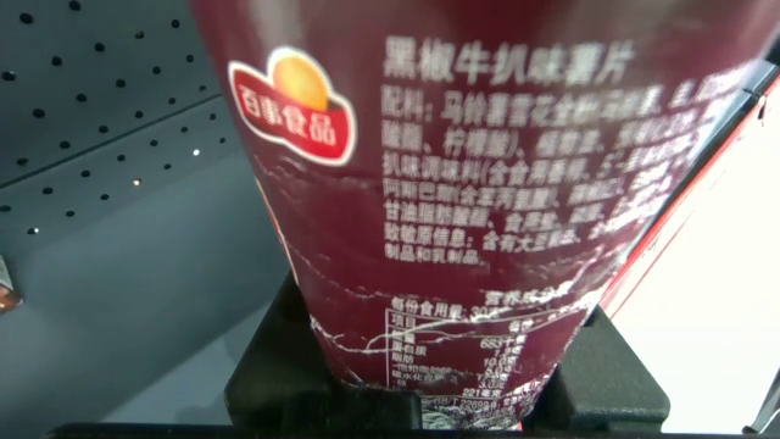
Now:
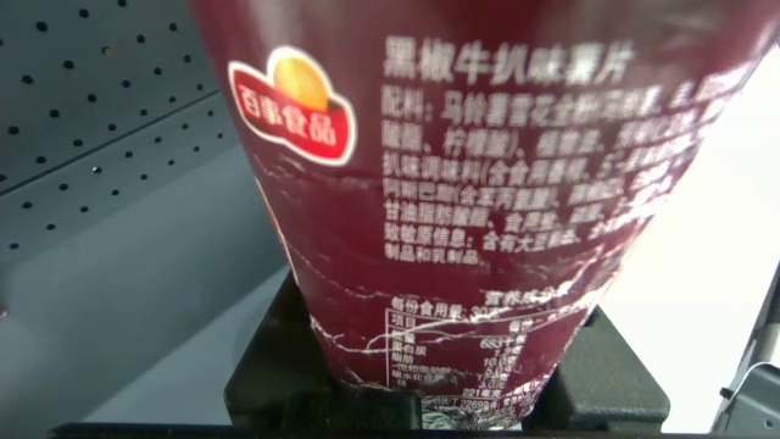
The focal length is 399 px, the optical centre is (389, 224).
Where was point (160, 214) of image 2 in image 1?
[179, 208]
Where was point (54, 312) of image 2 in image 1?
[67, 305]
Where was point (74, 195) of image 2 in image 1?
[95, 184]
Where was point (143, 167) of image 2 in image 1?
[165, 159]
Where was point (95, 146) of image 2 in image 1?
[119, 136]
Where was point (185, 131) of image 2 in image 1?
[211, 124]
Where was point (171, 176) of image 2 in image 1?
[190, 169]
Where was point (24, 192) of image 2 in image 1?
[45, 178]
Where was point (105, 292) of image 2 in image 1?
[119, 286]
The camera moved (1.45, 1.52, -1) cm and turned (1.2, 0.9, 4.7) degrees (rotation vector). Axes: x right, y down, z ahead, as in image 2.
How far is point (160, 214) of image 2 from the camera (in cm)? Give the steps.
In image 1: (179, 208)
Lens distortion: small
Without the rotation = (179, 208) rotated by (-1.2, -0.9, -4.7) degrees = (171, 234)
Disparity in y = 234 - 214 = 20 px
Pixels from centre = 234 - 224 = 10 px
Depth = (focal length * move down - pixels from centre * move ahead) / disparity = (399 * 1.52 - 10 * (-1)) / 20 = (606.48 - (-10)) / 20 = 616.48 / 20 = 30.8 cm
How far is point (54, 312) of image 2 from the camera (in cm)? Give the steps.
In image 1: (67, 305)
Lens distortion: small
Without the rotation = (67, 305) rotated by (-1.2, -0.9, -4.7) degrees = (63, 342)
Disparity in y = 342 - 312 = 30 px
Pixels from centre = 342 - 224 = 118 px
Depth = (focal length * move down - pixels from centre * move ahead) / disparity = (399 * 1.52 - 118 * (-1)) / 30 = (606.48 - (-118)) / 30 = 724.48 / 30 = 24.1 cm
